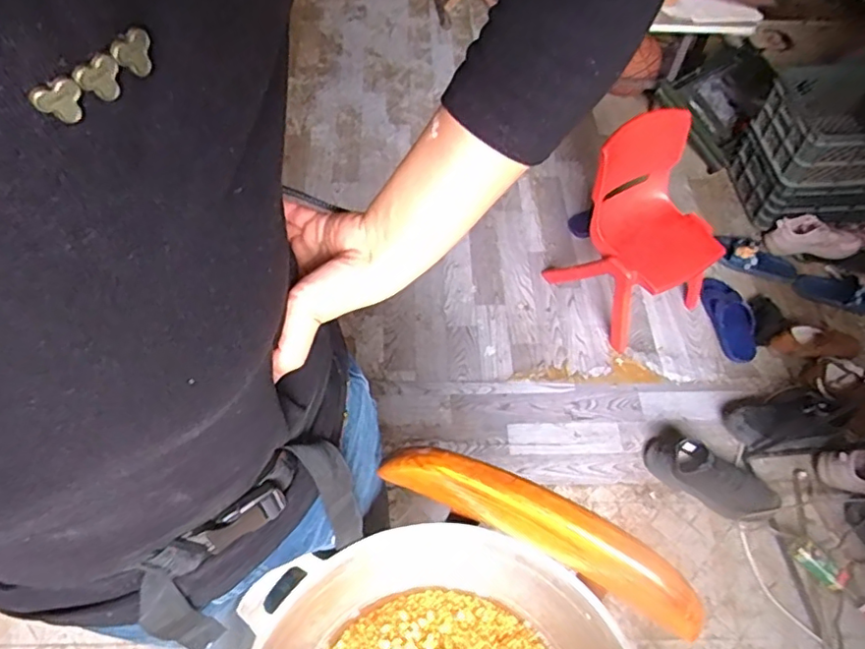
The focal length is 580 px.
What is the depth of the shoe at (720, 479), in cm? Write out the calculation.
Edges: (645, 442), (775, 512)
True size across the line of sight: about 34.7 cm
Apparent size = sqrt((775 - 645)^2 + (512 - 442)^2) = 148 px
Distance = focal length * true size / apparent size = 580 * 34.7 / 148 = 136.0 cm
